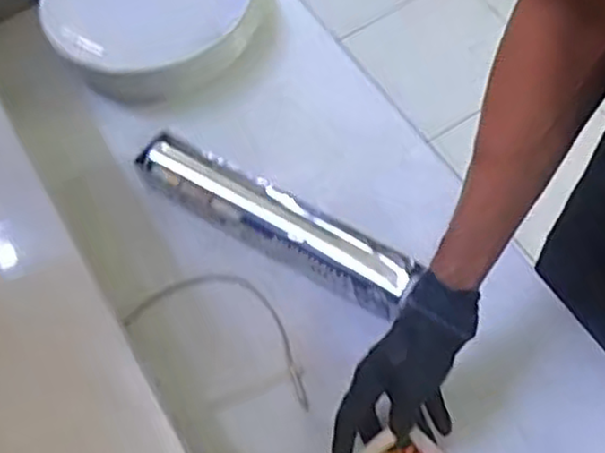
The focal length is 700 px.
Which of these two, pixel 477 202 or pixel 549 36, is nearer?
pixel 549 36

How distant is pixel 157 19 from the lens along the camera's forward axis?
0.88 meters

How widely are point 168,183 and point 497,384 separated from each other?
38.7 cm

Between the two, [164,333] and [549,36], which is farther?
[164,333]

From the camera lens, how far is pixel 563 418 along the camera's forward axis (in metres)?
0.62

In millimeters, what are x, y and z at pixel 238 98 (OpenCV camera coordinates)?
(-72, -151, 842)

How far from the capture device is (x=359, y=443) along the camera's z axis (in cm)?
57.1

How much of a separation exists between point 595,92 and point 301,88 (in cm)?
46.2

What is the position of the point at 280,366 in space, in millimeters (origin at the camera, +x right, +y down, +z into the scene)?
(-19, 131, 663)

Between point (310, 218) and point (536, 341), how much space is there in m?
0.24

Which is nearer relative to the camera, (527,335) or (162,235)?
(527,335)

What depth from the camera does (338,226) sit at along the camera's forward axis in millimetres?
686

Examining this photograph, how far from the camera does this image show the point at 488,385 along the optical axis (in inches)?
24.78

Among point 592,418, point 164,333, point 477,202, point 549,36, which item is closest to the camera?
point 549,36

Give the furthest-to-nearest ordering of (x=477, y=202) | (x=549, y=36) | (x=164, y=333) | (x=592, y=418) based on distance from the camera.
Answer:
(x=164, y=333), (x=592, y=418), (x=477, y=202), (x=549, y=36)

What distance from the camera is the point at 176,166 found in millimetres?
743

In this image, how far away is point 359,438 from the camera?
22.39 inches

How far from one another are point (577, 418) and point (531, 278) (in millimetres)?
134

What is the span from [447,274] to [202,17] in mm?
546

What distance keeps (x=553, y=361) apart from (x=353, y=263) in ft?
0.69

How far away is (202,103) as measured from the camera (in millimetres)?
832

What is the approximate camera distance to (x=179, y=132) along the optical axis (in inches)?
32.37

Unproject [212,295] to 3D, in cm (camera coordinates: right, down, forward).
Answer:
(-8.6, 6.9, 71.0)
